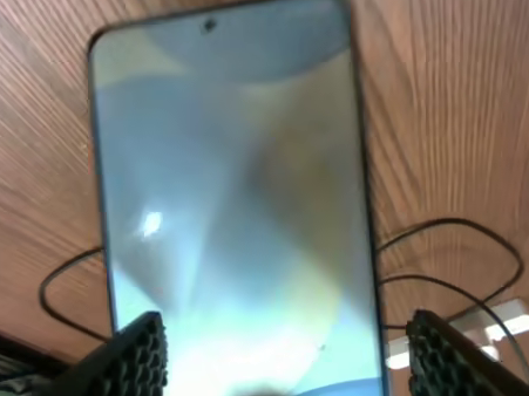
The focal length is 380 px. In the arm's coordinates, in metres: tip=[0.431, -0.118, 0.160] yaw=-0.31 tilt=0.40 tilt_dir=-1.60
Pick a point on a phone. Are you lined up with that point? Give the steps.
Phone: at (230, 131)
Where the gripper would land: (268, 288)
Gap right in the picture ~ -0.007 m
Gap up in the picture ~ 0.028 m
Picture right, in the arm's axes = (cos(yaw), sin(yaw)) = (cos(-0.31), sin(-0.31)) = (0.952, -0.305)
Picture up, in the arm's axes = (-sin(yaw), cos(yaw)) = (0.305, 0.952)
Move = gap right * picture right + gap up * picture up = -0.007 * (0.952, -0.305) + 0.028 * (0.305, 0.952) = (0.002, 0.029) m
Goal = tip + move = (0.431, -0.118) + (0.002, 0.029) = (0.433, -0.089) m
Distance to move = sqrt(0.002**2 + 0.029**2) = 0.029 m
Lined up (within 0.02 m)? 0.029 >= 0.02, so no
